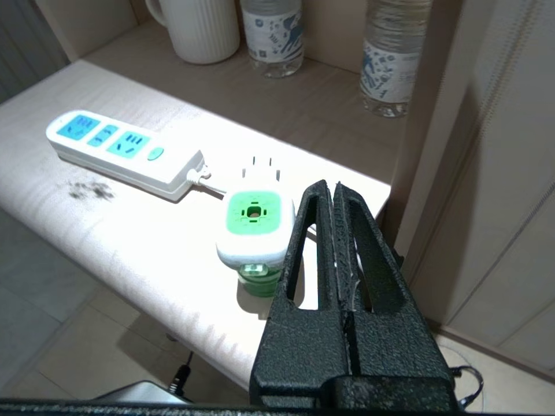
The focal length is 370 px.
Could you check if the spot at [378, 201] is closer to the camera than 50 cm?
Yes
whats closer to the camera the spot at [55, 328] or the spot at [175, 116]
The spot at [175, 116]
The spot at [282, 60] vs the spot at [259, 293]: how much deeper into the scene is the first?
17.2 cm
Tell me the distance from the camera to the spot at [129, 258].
32.8 cm
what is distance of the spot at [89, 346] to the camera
106.1 cm
